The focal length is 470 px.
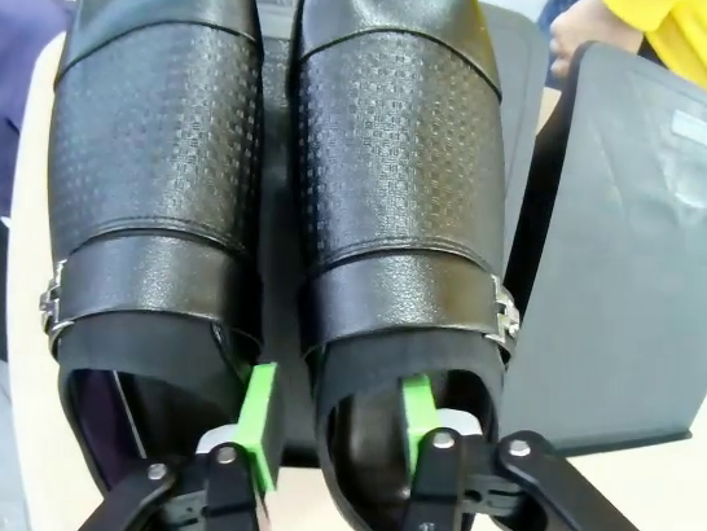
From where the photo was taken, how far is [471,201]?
0.454 ft

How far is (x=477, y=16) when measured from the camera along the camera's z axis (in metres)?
0.152

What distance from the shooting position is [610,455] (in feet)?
1.193

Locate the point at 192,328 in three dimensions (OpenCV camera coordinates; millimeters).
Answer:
(-44, 17, 124)

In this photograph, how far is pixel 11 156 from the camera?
609 mm

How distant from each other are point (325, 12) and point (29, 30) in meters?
0.467

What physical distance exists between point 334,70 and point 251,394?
0.100 metres

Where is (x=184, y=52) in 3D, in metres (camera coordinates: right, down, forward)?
(-0.055, -0.070, 0.137)

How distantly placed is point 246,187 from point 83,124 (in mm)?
62

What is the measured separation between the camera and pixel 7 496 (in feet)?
3.619

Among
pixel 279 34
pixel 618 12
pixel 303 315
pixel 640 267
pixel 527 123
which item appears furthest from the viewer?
pixel 618 12

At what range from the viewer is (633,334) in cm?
26.1

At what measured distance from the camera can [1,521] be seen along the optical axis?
3.605 feet

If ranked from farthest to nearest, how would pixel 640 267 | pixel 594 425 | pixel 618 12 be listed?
1. pixel 618 12
2. pixel 594 425
3. pixel 640 267

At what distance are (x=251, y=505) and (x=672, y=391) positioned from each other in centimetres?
33.0

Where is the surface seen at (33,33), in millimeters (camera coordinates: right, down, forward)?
(-356, -260, 392)

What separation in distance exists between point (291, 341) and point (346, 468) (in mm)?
85

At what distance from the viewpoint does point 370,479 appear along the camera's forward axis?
15.0 cm

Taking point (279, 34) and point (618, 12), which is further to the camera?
point (618, 12)

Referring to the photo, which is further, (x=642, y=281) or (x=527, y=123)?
(x=642, y=281)

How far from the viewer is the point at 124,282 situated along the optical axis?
12.1cm

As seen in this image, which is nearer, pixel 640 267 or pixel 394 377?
pixel 394 377

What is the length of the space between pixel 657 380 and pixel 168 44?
34.8 centimetres
